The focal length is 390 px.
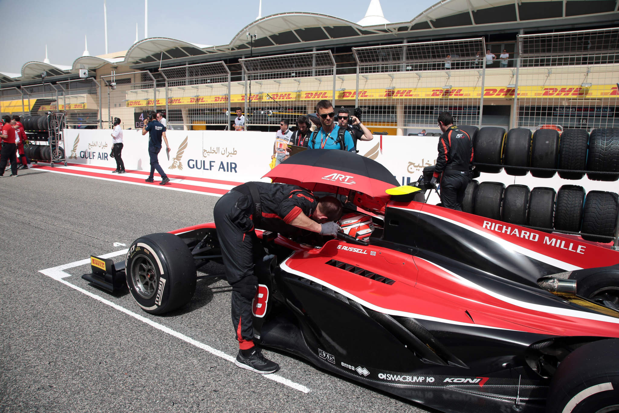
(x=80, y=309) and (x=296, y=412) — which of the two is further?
(x=80, y=309)

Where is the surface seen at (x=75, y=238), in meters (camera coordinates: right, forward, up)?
(-3.23, 5.34, -0.44)

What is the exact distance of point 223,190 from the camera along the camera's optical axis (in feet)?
31.2

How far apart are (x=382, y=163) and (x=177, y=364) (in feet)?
21.6

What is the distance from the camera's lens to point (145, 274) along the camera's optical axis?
3324mm

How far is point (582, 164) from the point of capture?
4.92m

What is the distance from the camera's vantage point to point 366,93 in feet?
30.2

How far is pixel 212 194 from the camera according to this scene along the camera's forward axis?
29.6 feet

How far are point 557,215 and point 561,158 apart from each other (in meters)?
0.77

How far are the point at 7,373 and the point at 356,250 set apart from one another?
93.7 inches

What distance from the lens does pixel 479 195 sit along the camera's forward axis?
17.3 feet

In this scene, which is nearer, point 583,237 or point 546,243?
point 546,243

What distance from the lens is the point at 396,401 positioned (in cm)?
229

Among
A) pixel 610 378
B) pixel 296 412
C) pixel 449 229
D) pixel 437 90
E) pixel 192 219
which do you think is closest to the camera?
pixel 610 378

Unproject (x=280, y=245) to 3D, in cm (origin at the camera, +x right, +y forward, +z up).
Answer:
(-24, 322, -32)

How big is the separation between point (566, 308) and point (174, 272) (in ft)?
8.59

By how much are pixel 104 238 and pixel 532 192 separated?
226 inches

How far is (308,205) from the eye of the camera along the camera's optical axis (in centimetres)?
259

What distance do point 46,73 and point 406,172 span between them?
154ft

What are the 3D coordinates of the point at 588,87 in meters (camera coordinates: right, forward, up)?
(5.52, 7.66, 2.35)

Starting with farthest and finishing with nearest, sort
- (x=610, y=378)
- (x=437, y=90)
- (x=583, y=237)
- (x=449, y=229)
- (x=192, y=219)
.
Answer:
(x=437, y=90), (x=192, y=219), (x=583, y=237), (x=449, y=229), (x=610, y=378)

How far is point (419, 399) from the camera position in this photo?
209cm

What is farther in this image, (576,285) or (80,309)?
(80,309)
